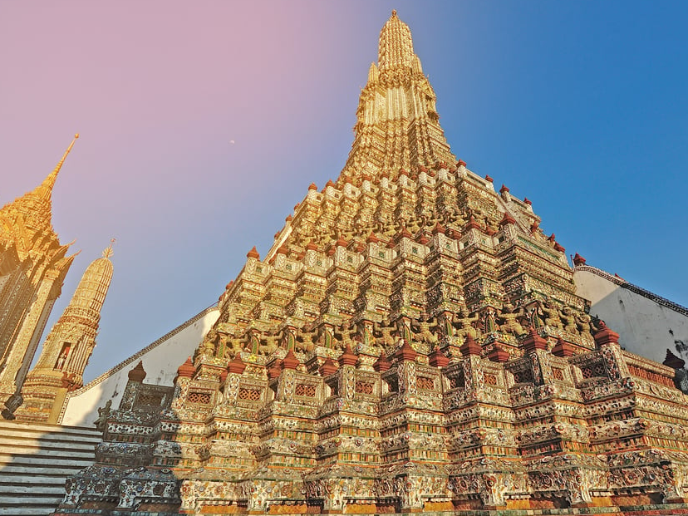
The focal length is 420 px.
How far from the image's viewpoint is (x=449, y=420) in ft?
27.5

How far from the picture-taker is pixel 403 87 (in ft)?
117

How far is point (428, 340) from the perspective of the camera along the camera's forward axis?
1164 cm

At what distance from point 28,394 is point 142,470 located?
15.6 meters

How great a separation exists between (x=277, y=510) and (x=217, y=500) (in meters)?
1.28

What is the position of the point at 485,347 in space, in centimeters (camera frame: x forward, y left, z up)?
(1060, -376, -236)

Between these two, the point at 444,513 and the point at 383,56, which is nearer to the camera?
the point at 444,513

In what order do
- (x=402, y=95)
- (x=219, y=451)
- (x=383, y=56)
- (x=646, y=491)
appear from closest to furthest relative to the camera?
(x=646, y=491), (x=219, y=451), (x=402, y=95), (x=383, y=56)

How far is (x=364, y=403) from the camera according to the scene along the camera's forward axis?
29.3 ft

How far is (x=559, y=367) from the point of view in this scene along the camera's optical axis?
8.30 m

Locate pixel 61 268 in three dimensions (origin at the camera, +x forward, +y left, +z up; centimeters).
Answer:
(2687, 1645, -73)

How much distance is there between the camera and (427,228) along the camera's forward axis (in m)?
17.2

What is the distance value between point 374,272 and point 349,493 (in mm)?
8186

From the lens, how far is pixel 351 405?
8705 millimetres

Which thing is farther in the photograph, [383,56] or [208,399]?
[383,56]

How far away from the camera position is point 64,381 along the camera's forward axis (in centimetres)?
2139

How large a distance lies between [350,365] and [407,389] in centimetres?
154

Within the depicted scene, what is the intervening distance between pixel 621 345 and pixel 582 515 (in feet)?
29.6

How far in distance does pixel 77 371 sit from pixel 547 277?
23298 millimetres

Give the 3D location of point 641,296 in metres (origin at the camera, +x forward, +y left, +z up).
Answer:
(13.14, -10.08, -1.28)

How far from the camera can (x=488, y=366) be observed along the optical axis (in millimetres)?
8725

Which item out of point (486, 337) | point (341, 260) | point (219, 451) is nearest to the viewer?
point (219, 451)

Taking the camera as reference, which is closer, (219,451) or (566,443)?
(566,443)
